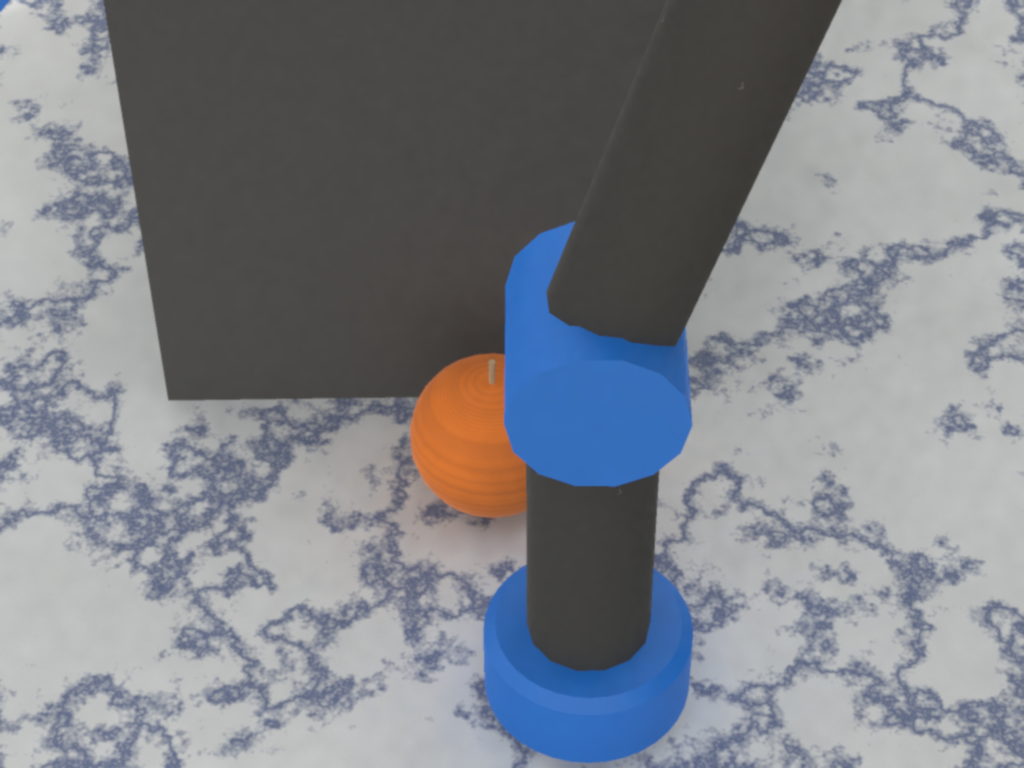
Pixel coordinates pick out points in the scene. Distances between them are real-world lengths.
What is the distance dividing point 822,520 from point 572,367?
0.235 metres

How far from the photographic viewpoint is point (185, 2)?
76.3 cm

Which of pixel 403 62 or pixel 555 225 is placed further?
pixel 555 225

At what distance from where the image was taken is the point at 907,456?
0.877 metres

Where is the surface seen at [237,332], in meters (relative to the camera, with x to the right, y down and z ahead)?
(-0.104, -0.020, 0.873)

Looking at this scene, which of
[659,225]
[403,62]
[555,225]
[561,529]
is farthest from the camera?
[555,225]

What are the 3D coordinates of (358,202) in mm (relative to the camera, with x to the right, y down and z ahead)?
(-55, -65, 827)

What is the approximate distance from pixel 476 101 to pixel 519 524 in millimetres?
161

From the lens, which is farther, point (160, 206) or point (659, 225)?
point (160, 206)

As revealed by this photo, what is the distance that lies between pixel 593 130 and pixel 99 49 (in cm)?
33.7

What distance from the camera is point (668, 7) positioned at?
595mm

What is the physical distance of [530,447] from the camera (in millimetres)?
672

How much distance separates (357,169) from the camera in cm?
81.6

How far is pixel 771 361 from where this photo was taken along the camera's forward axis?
913mm

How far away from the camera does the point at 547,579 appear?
2.422 feet

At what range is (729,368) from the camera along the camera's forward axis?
91.0cm

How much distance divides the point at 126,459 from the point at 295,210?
0.124 metres

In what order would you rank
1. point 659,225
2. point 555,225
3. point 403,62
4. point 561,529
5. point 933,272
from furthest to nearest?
point 933,272
point 555,225
point 403,62
point 561,529
point 659,225

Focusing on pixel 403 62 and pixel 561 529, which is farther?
pixel 403 62

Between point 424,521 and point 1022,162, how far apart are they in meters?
0.325

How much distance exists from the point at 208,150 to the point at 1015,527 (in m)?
0.325

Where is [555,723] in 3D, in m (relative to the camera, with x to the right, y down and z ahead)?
(0.014, 0.112, 0.762)

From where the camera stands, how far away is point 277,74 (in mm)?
786
